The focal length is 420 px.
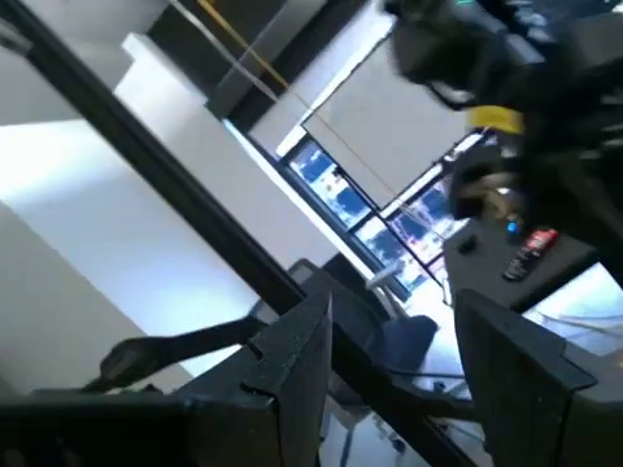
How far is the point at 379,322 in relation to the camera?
2.336 meters

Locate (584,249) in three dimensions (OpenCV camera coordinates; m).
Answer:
(0.541, 0.032, 0.775)

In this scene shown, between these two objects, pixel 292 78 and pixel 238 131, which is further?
pixel 238 131

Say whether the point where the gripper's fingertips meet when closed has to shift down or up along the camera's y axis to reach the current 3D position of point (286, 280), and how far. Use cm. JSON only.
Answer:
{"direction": "down", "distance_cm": 3.4}

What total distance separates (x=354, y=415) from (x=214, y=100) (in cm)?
274.9

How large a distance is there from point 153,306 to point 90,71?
2.543 metres

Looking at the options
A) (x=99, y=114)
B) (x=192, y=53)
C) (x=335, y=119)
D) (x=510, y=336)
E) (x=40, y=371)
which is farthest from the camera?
(x=192, y=53)

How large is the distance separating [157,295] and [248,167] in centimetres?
136.8

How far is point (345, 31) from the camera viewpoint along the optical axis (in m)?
3.269

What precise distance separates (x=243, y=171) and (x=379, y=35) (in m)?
1.578

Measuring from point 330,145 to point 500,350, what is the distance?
133.35 inches

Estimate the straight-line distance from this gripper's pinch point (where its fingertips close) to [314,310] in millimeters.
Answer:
27

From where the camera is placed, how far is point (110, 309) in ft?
8.531

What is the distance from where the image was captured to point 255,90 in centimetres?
356.8

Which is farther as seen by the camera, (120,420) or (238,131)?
(238,131)

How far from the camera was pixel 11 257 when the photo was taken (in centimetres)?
258.6

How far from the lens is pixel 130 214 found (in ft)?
10.280

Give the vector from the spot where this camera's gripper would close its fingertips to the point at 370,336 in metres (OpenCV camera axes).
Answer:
(0.306, 0.547, 2.178)

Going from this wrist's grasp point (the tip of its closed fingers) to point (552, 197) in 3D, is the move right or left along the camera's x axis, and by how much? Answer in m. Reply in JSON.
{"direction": "right", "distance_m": 0.134}

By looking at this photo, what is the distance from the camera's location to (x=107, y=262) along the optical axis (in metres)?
2.761

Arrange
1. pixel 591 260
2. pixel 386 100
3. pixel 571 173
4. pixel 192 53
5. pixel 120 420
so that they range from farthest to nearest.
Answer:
pixel 192 53
pixel 386 100
pixel 591 260
pixel 571 173
pixel 120 420

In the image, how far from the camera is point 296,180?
145.63 inches

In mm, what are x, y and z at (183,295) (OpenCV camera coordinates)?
(-872, 426, 3013)

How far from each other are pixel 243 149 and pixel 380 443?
252.1cm

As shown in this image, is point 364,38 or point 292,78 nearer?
point 364,38

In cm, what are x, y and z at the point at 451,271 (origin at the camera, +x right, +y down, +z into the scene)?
(39.8, 10.9, 116.1)

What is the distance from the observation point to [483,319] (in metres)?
0.083
